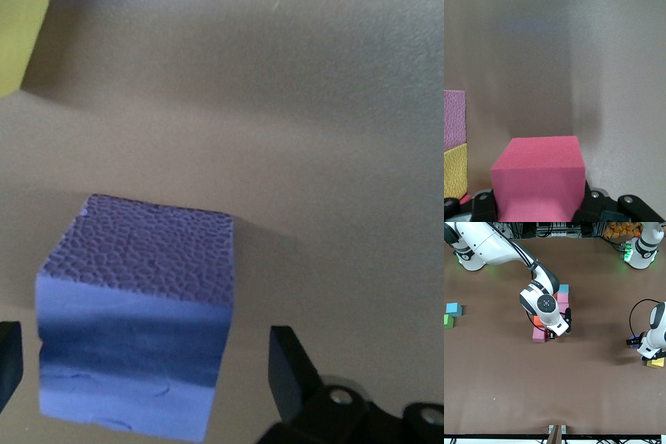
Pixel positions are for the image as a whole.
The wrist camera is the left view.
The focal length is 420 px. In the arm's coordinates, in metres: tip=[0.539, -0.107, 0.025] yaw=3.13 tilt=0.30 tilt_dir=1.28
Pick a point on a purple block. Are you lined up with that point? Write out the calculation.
Purple block: pixel (137, 297)
Spot straight below the gripper: (146, 347)
Gap right in the image ≈ 0.003 m
Gap up in the image ≈ 0.041 m
Image right, in the arm's axes = (cos(yaw), sin(yaw)) = (cos(3.13), sin(3.13)) = (-1.000, 0.012)
Image up, in the arm's axes = (-sin(yaw), cos(yaw)) = (-0.012, -1.000)
Move = gap right × image right + gap up × image up = 0.003 × (-1.000, 0.012) + 0.041 × (-0.012, -1.000) = (-0.003, -0.041) m
Goal = tip + move = (0.539, -0.107) + (-0.003, -0.041) = (0.536, -0.148) m
Length of the move = √((-0.003)² + (-0.041)²) = 0.041 m
Lined up (within 0.02 m)? 0.041 ≥ 0.02, so no
